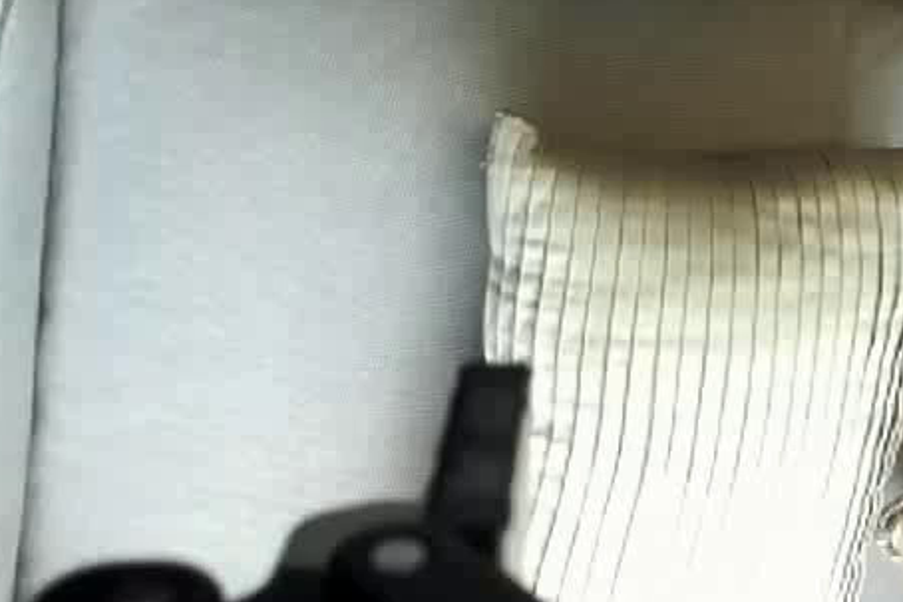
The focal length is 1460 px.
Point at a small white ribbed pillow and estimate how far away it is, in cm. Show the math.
Position in the image: (717, 279)
Endpoints: (486, 333), (895, 443)
Apparent size = sqrt((895 - 486)^2 + (443 - 333)^2) = 424 px
Physical size: about 24.1 cm
Distance = focal length * physical size / apparent size = 1460 * 24.1 / 424 = 83.0 cm
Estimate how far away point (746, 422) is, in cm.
78.8
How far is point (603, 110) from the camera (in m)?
0.876
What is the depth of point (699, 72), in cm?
88.7
